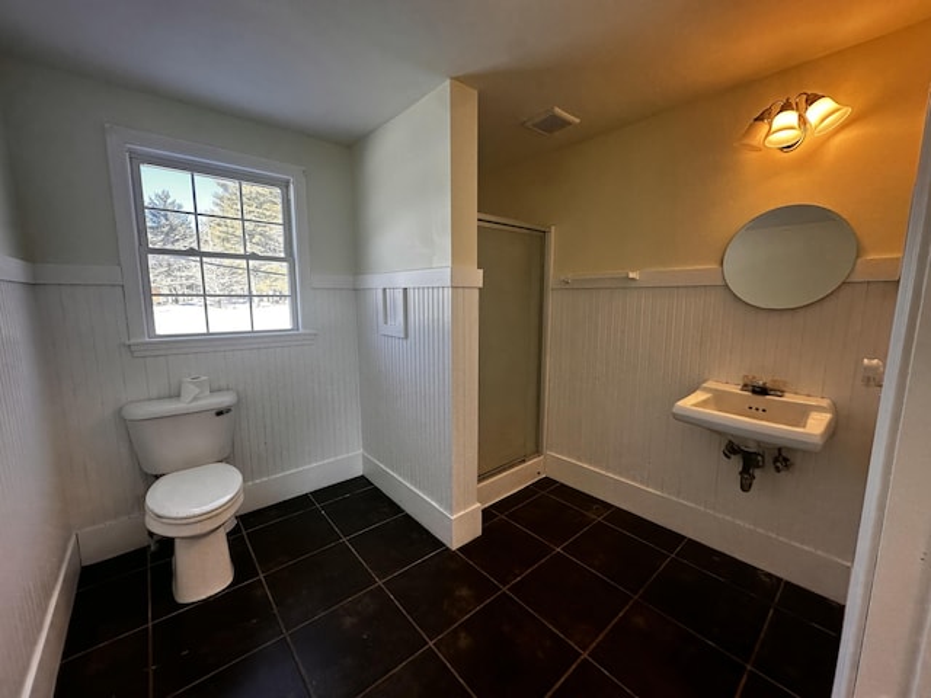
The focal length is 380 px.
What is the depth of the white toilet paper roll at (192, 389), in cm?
197.6
